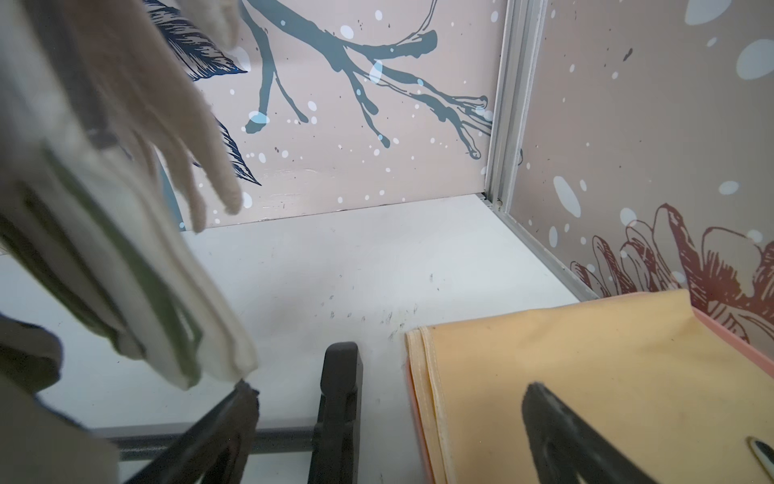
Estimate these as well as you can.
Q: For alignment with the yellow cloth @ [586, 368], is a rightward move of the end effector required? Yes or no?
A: Yes
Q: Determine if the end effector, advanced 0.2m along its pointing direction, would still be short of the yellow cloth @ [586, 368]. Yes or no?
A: No
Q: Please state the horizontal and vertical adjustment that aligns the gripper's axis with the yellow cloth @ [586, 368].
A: 0.148m right, 0.085m down
